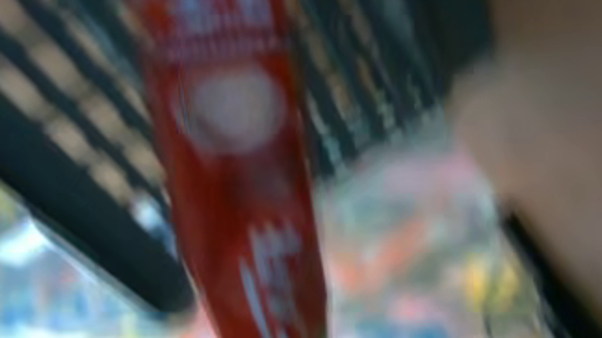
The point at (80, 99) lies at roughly 11.8 in from the camera.
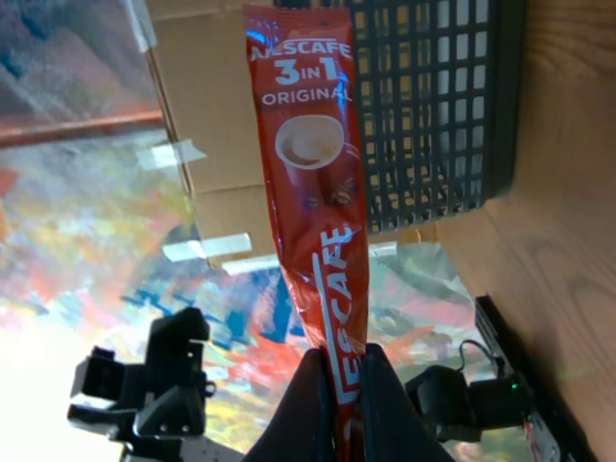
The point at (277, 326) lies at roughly 47.9 in from the camera.
